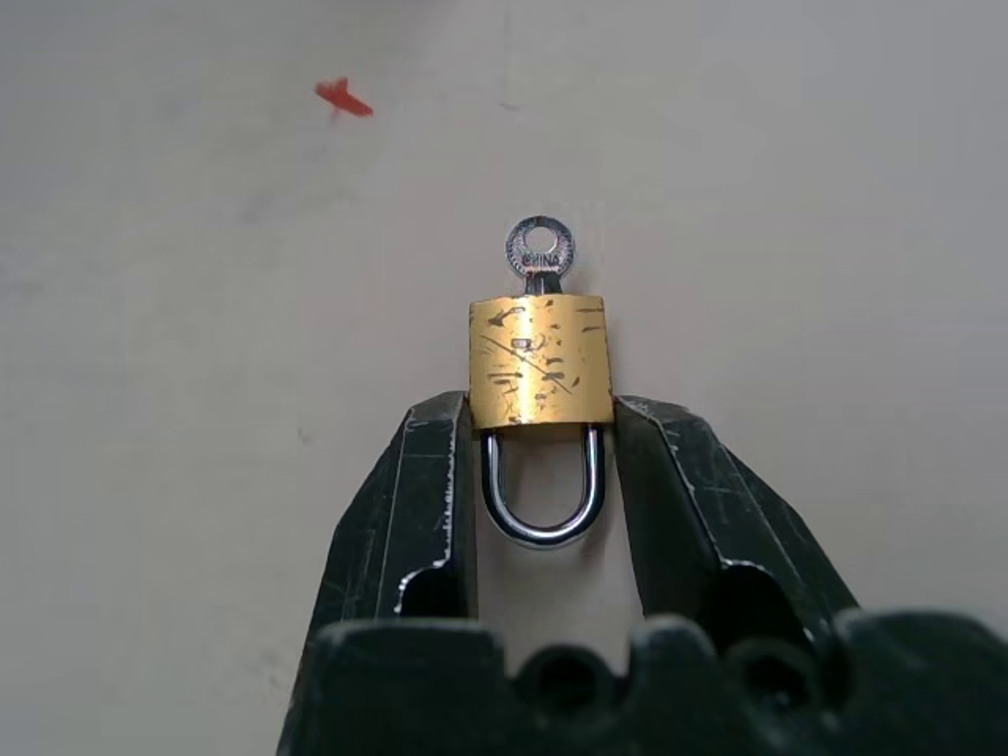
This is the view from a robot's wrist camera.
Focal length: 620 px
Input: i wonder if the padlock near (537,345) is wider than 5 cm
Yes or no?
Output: No
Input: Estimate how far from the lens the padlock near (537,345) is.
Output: ~10.0 cm
